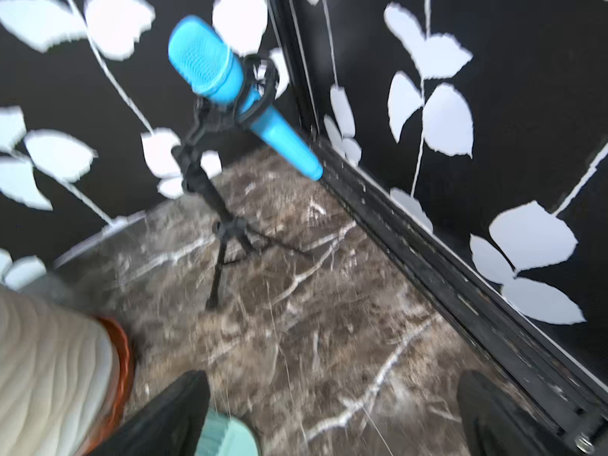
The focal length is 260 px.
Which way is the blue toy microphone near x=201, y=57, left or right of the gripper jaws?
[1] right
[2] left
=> 2
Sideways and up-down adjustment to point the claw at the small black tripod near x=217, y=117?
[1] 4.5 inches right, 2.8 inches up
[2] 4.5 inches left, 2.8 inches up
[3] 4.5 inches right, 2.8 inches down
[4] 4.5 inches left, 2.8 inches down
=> 2
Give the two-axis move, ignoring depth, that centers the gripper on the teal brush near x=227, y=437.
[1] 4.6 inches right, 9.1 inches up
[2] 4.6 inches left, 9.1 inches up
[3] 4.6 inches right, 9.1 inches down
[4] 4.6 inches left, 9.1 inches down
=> 4
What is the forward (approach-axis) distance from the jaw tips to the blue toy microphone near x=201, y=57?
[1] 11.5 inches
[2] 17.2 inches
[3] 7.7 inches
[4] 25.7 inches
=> 3
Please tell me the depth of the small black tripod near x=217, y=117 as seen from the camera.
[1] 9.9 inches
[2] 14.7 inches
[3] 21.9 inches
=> 1
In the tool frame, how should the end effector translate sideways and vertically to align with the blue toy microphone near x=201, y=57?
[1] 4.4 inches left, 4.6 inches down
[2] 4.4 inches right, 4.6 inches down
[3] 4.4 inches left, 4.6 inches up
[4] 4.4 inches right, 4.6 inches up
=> 3
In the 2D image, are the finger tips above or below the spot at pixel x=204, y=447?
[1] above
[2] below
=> 1
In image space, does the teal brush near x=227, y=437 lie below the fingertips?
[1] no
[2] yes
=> 2
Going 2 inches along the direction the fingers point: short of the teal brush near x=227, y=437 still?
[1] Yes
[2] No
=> 1
